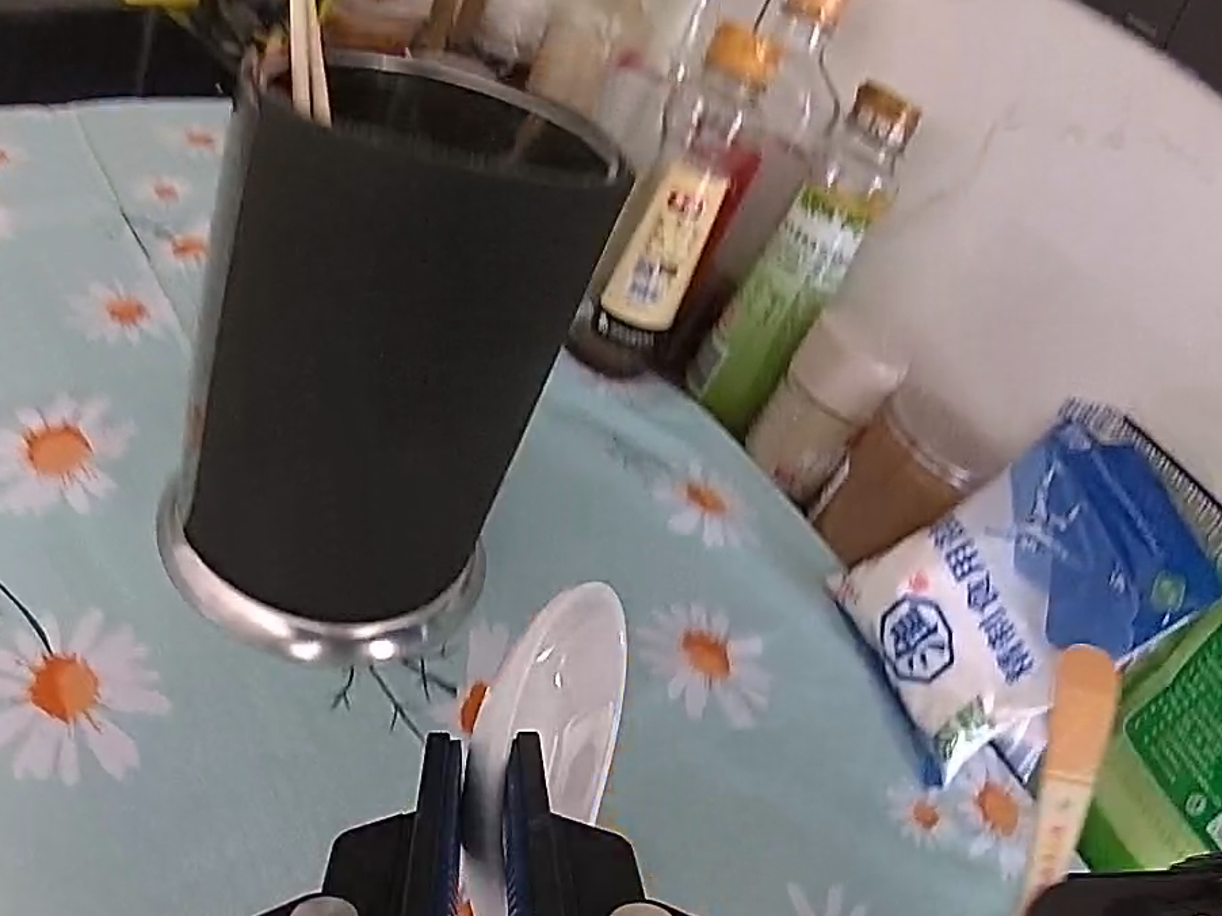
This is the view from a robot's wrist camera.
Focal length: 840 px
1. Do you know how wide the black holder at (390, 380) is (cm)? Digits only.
9.7
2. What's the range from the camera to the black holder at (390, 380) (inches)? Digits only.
7.9
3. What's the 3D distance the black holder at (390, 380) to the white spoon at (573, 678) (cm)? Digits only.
9.1
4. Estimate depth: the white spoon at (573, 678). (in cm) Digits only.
14.9
